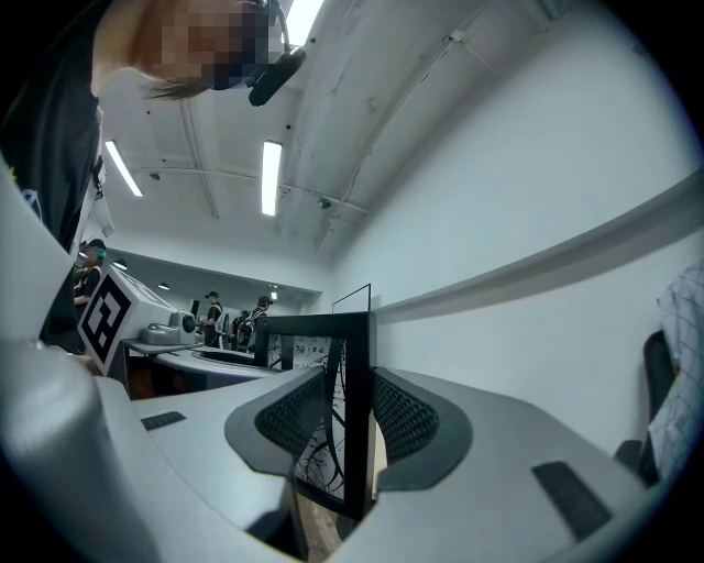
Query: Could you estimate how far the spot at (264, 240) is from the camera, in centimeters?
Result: 340.5 centimeters
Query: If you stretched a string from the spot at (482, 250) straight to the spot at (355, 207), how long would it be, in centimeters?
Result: 198.5 centimeters
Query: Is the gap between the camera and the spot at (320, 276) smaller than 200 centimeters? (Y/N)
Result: N
